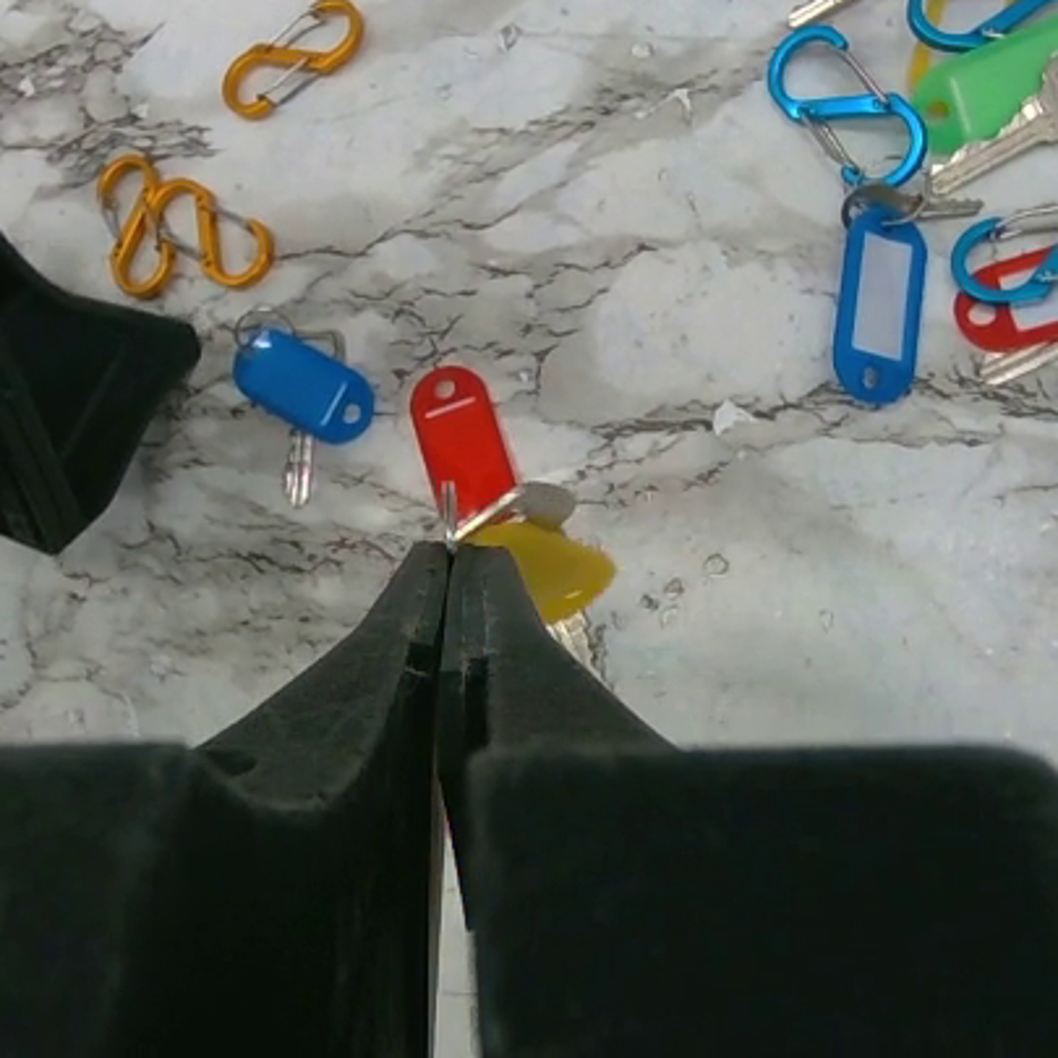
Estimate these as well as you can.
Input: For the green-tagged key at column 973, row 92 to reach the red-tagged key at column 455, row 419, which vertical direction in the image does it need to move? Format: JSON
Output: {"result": "down"}
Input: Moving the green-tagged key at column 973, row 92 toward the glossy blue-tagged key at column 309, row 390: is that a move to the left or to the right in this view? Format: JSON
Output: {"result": "left"}
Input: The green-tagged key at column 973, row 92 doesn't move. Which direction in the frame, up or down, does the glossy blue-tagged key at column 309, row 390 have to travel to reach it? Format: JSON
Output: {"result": "up"}
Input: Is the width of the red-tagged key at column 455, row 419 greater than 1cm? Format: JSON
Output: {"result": true}
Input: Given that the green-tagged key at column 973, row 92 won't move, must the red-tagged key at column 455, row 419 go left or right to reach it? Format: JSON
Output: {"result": "right"}
